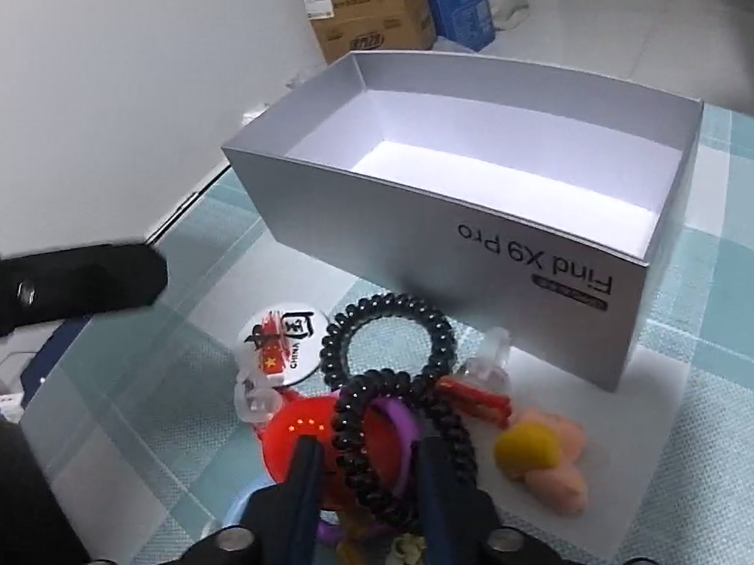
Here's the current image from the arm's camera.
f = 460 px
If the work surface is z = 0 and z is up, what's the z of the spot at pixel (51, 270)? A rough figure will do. ~104mm
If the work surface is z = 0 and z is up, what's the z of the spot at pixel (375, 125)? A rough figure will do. ~15mm
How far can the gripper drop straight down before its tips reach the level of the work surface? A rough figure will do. ~23mm
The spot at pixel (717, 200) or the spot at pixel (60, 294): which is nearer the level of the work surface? The spot at pixel (717, 200)
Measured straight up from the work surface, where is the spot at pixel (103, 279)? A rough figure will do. ~92mm
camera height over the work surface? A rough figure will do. ~144mm
